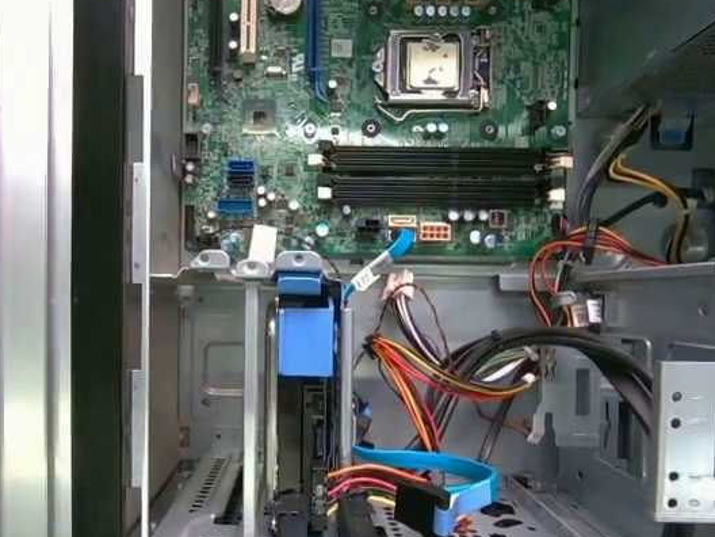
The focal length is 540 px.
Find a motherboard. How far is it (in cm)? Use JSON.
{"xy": [359, 111], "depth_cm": 34.5}
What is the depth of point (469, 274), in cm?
35.3
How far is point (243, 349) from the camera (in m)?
0.365
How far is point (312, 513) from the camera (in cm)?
20.4
